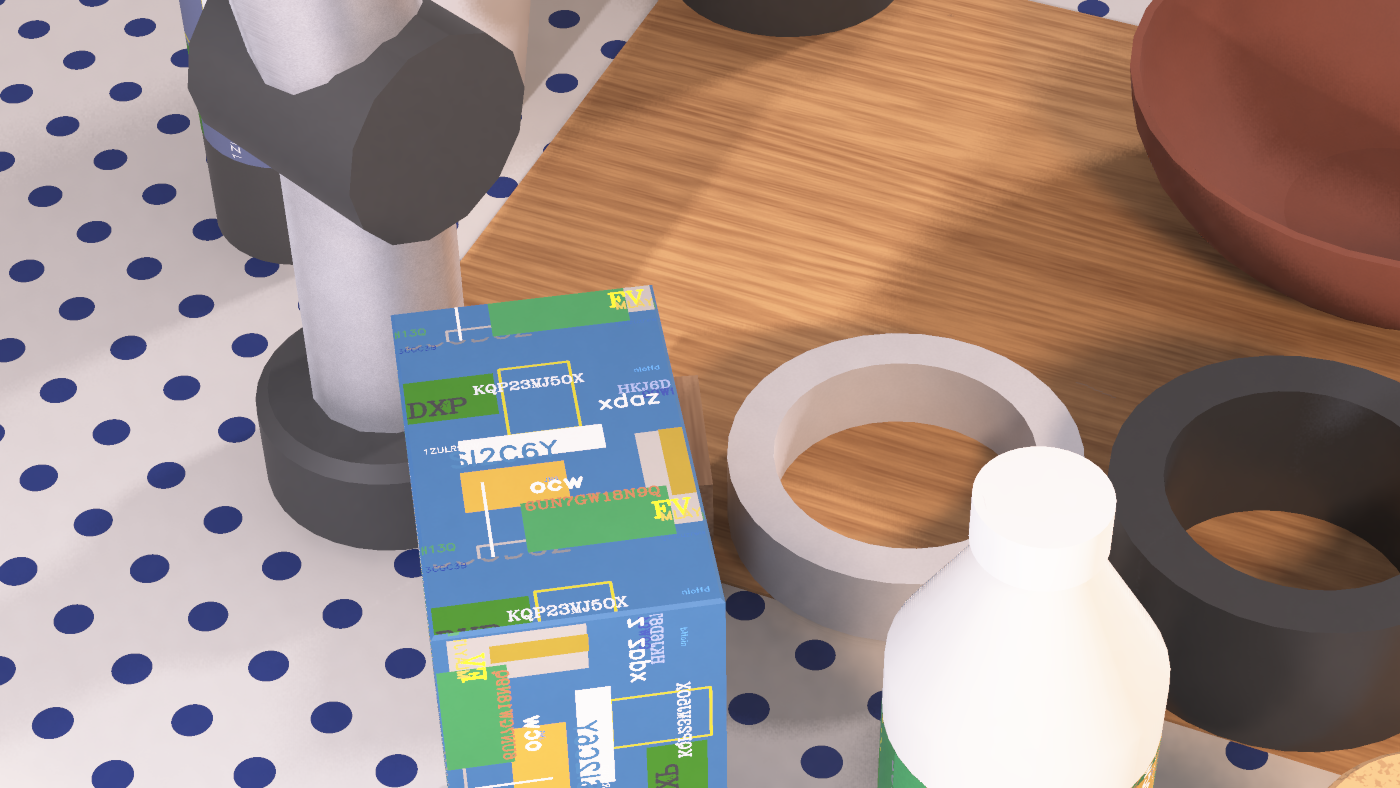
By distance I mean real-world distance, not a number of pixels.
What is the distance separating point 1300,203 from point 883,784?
34.8cm

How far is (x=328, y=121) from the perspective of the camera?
692 millimetres

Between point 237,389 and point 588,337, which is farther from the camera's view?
point 237,389

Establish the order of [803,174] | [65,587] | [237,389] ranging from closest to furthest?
[65,587] < [237,389] < [803,174]

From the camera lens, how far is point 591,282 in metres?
0.882

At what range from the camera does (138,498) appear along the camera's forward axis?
2.675ft

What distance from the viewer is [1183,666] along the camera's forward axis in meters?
0.734

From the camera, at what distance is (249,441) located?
832 mm

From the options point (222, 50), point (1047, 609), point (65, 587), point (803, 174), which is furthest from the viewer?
point (803, 174)

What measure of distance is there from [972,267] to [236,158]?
238 millimetres

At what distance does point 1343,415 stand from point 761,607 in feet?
0.567

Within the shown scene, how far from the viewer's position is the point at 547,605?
55.5cm

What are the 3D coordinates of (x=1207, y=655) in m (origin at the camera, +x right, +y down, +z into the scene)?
(0.134, 0.069, 0.725)

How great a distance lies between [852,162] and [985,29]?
0.297ft

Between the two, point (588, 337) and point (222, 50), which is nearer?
point (588, 337)

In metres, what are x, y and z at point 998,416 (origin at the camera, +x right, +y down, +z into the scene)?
(0.088, 0.007, 0.813)

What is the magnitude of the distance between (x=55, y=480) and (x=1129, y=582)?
0.320m

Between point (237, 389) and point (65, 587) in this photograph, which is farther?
point (237, 389)

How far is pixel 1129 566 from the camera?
0.736m

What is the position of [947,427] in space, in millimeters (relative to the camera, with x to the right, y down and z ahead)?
(75, 10, 830)

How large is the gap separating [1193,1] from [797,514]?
252mm

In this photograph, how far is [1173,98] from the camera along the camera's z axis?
89.9cm

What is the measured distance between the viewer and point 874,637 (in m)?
0.769
